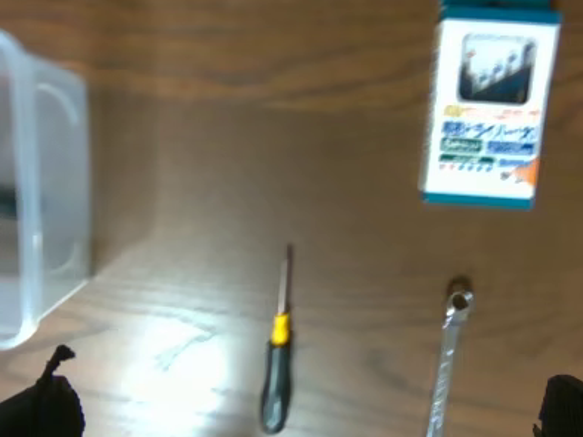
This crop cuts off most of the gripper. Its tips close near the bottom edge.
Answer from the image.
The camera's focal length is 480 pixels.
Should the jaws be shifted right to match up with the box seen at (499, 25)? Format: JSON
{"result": true}
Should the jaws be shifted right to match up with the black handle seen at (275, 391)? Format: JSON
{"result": false}
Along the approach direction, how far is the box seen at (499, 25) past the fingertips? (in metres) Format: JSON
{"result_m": 0.28}
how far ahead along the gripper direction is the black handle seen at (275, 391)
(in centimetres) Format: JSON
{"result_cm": 22}
